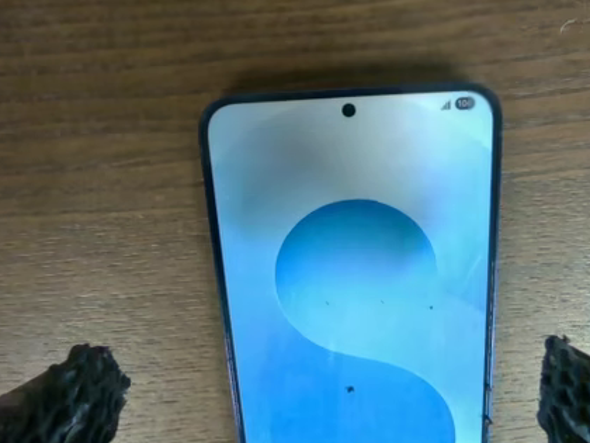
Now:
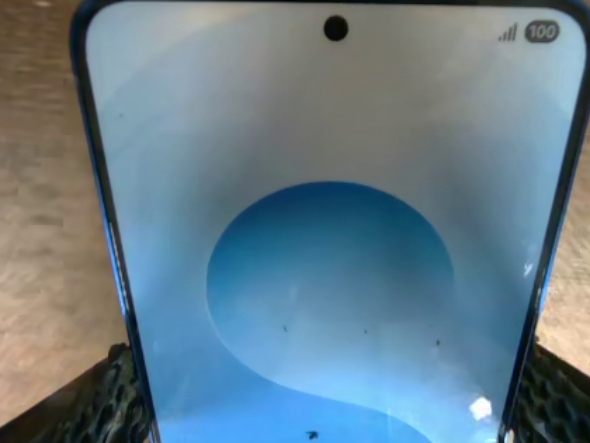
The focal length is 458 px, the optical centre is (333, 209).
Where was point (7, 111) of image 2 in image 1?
[124, 280]
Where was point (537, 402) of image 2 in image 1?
on the gripper
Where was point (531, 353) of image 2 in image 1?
on the gripper
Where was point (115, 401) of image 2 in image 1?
on the gripper
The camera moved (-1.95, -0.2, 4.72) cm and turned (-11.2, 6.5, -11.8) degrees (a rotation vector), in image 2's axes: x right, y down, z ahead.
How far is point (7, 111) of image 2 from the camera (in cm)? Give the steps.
In image 1: (124, 280)
Lens distortion: small
Corrected for the turn = (124, 280) rotated by (11.2, -6.5, 11.8) degrees = (57, 140)
Disparity in x = 57 - 7 = 50 px
Pixels from centre = 57 - 333 = -276 px
Depth = (focal length * move right - pixels from centre * move ahead) / disparity = (458 * (-1.95) - (-276) * 4.72) / 50 = (-893.1 - (-1302.72)) / 50 = 409.62 / 50 = 8.2 cm
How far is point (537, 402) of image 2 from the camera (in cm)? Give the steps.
In image 1: it moves with the camera, so can't triangulate
Estimated depth ≈ 8.5 cm
